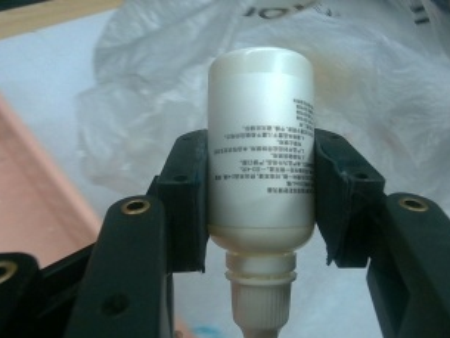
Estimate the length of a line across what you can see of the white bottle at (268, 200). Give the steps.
True size ≈ 3.0 cm
Opposite edges: (210, 200), (313, 200)
Size in pixels = 313 − 210 = 103 px
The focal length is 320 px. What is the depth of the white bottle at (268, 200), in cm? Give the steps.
Distance from the camera = focal length × true size ÷ size in pixels = 320 × 3.0 ÷ 103 = 9.3 cm
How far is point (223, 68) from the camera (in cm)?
9.7
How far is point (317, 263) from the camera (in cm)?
23.9
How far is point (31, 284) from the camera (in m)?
0.057
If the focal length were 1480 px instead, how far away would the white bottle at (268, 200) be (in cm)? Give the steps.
Distance from the camera = focal length × true size ÷ size in pixels = 1480 × 3.0 ÷ 103 = 43.1 cm
